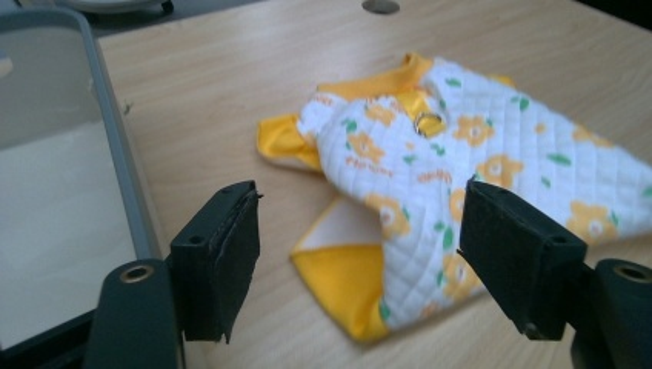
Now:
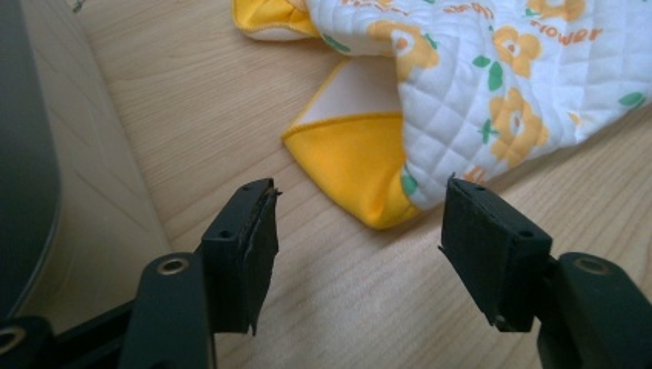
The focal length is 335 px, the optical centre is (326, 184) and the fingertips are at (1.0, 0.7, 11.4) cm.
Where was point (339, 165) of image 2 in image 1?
[332, 284]
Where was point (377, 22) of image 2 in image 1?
[370, 195]
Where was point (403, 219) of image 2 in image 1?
[378, 337]
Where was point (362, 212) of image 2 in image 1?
[348, 325]
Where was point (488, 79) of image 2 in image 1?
[442, 240]
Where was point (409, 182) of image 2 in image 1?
[384, 310]
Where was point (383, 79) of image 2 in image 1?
[369, 220]
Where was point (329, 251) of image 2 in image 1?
[321, 355]
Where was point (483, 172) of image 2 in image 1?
[437, 305]
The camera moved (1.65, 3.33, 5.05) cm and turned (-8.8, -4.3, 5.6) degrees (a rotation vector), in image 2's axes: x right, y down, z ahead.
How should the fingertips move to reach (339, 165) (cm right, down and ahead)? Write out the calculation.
Match in image 1: (332, 284)
Lens distortion: small
With the camera's turn undone = (332, 284) rotated by (8.8, 4.3, -5.6) degrees = (364, 228)
Shift in y = 228 - 165 = 63 px
Pixels from centre = 228 - 184 = 44 px
Depth = (focal length · move down - pixels from centre · move ahead) / shift = (335 · 3.33 - 44 · 5.05) / 63 = (1115.55 - 222.2) / 63 = 893.35 / 63 = 14.2 cm
Right of the camera = (x - centre x) · depth / focal length = (339 - 326) · 14.2 / 335 = 0.6 cm
Down from the camera = (y - centre y) · depth / focal length = (165 - 184) · 14.2 / 335 = -0.8 cm
Offset = (right, down, depth) - fingertips = (0.6, -0.8, 14.2) - (1.0, 0.7, 11.4) = (-0.4, -1.5, 2.8) cm
Is that point where the fingertips would close? no
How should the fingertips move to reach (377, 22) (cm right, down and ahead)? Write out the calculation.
Match in image 1: (370, 195)
Lens distortion: small
With the camera's turn undone = (370, 195) rotated by (8.8, 4.3, -5.6) degrees = (395, 138)
Shift in y = 138 - 22 = 116 px
Pixels from centre = 138 - 184 = -46 px
Depth = (focal length · move down - pixels from centre · move ahead) / shift = (335 · 3.33 - (-46) · 5.05) / 116 = (1115.55 - (-232.3)) / 116 = 1347.85 / 116 = 11.6 cm
Right of the camera = (x - centre x) · depth / focal length = (377 - 326) · 11.6 / 335 = 1.8 cm
Down from the camera = (y - centre y) · depth / focal length = (22 - 184) · 11.6 / 335 = -5.6 cm
Offset = (right, down, depth) - fingertips = (1.8, -5.6, 11.6) - (1.0, 0.7, 11.4) = (0.8, -6.3, 0.2) cm
Is that point where the fingertips would close? no
